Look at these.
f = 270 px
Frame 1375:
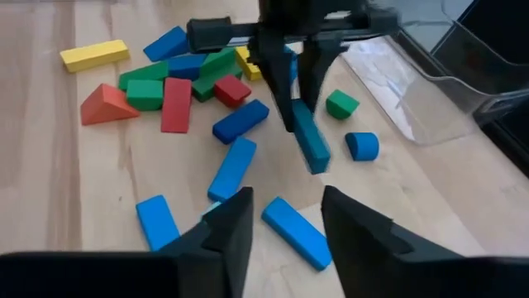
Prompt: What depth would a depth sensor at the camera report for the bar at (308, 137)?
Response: 8.8 in

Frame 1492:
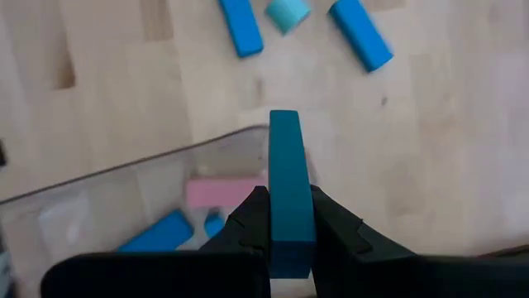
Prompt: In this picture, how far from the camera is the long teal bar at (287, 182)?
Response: 3.7 in

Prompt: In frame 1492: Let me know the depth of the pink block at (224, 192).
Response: 9.9 in

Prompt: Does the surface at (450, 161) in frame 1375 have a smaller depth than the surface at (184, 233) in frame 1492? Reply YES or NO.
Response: NO

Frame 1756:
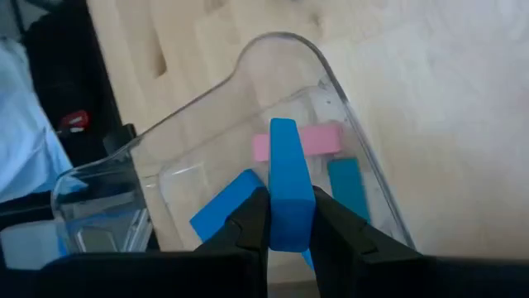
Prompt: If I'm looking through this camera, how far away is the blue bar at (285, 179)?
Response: 3.9 in

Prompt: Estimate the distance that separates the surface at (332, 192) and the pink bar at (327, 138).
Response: 1.7 in

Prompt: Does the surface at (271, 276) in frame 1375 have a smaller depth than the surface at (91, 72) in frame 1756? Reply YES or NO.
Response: YES

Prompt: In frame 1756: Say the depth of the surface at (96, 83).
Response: 22.5 in

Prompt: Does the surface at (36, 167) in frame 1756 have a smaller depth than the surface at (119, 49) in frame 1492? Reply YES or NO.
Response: NO

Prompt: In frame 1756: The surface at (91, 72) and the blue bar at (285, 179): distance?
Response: 24.9 in

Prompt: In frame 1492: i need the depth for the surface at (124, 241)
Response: 10.2 in

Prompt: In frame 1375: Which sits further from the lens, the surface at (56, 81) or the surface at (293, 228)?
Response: the surface at (56, 81)

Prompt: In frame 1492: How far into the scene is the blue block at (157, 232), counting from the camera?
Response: 9.7 in

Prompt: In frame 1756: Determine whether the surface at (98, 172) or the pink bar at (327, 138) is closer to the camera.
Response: the pink bar at (327, 138)

